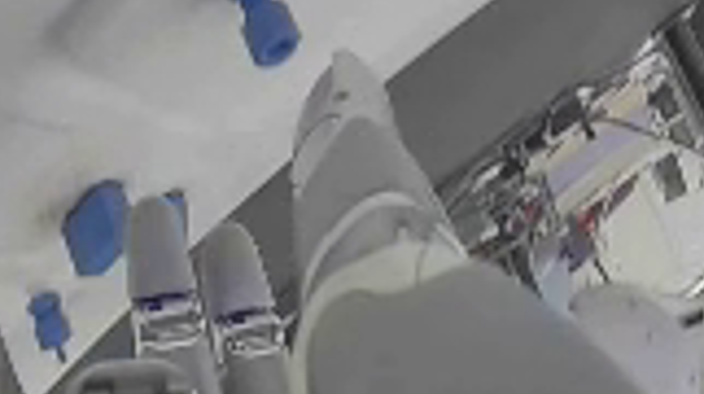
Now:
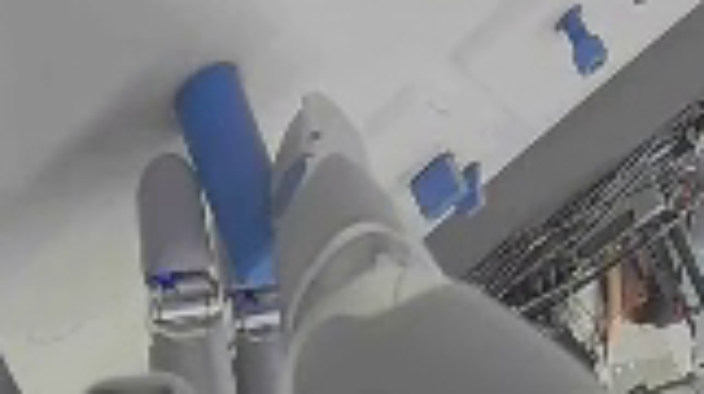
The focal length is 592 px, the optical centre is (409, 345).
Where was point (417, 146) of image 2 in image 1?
[49, 174]
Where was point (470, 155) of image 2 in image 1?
[164, 181]
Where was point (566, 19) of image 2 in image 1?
out of view
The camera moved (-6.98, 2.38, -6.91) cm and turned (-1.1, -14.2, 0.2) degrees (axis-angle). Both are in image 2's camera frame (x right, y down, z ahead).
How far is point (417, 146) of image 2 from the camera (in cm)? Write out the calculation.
Same point in image 1: (49, 174)
Lens distortion: too large to triangulate
Depth by eye ~ 24.6 cm
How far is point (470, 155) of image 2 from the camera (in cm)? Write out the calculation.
Same point in image 1: (164, 181)
Lens distortion: too large to triangulate
Depth by eye ~ 29.5 cm
